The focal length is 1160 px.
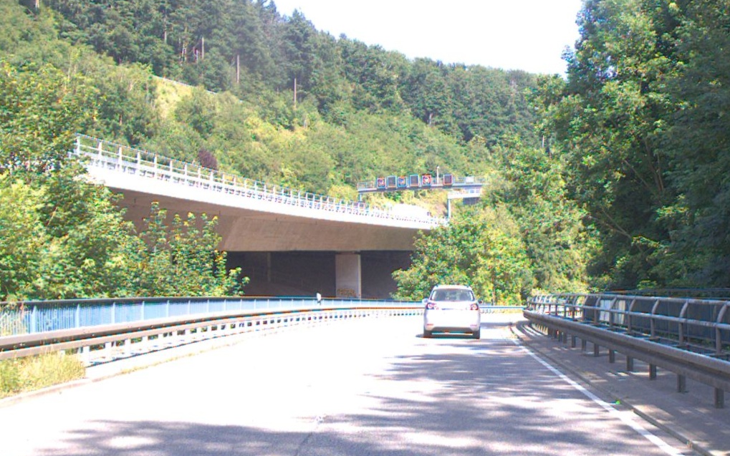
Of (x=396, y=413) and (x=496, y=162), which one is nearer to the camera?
(x=396, y=413)

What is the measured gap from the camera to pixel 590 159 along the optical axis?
143ft

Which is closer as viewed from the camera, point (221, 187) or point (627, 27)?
point (627, 27)

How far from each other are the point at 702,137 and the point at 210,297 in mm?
16264

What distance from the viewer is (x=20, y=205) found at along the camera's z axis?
23.0 m

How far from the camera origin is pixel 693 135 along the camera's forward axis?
1079 inches

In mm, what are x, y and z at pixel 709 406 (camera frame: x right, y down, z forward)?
(3998, 1974, 13117)

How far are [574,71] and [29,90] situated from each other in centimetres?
2563

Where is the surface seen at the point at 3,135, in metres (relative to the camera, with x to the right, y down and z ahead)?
(-8.27, -2.01, 27.46)

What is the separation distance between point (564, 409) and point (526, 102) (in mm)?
34233

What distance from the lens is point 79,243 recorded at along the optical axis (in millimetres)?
26167

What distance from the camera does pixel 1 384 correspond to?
48.3 ft

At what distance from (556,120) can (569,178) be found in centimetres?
241

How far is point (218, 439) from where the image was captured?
11.4m

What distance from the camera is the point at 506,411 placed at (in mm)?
13783

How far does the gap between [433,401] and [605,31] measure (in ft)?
102

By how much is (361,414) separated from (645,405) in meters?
3.42

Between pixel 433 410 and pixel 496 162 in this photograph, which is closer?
pixel 433 410

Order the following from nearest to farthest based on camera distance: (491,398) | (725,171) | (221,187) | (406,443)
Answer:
(406,443)
(491,398)
(725,171)
(221,187)

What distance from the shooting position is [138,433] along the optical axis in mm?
11801

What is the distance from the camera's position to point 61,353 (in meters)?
17.2

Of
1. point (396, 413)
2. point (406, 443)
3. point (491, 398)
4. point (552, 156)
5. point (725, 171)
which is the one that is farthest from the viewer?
point (552, 156)

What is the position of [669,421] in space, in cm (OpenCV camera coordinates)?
(322, 195, 1198)
